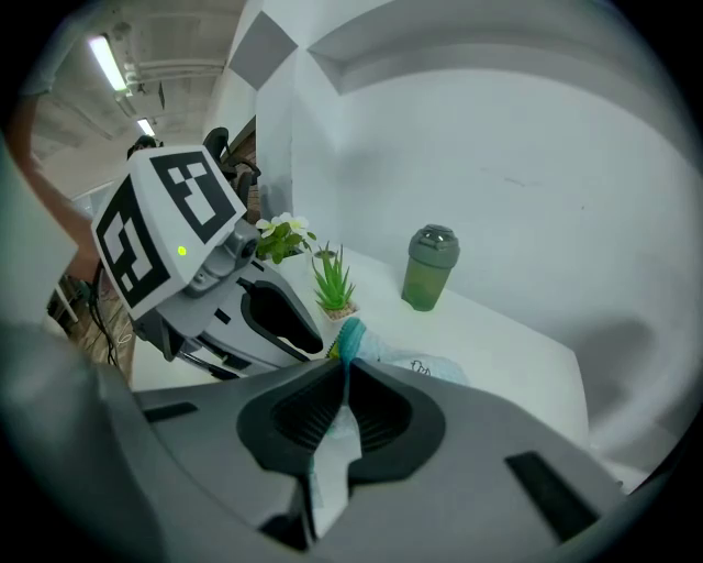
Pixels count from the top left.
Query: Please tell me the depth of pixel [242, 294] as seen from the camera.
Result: 11.3 cm
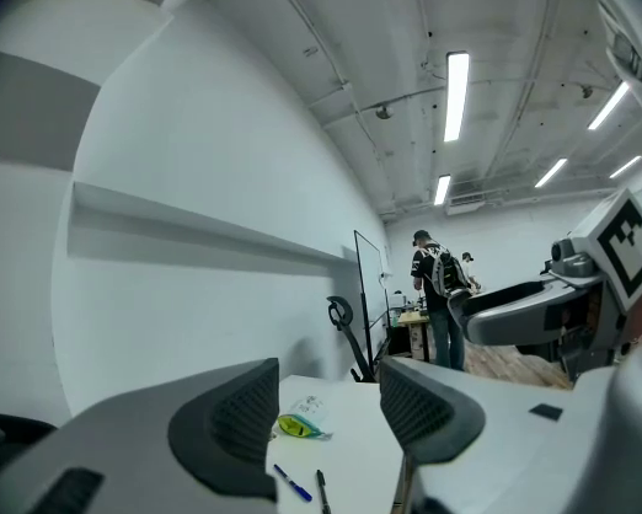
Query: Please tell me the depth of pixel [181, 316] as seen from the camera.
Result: 56.3 cm
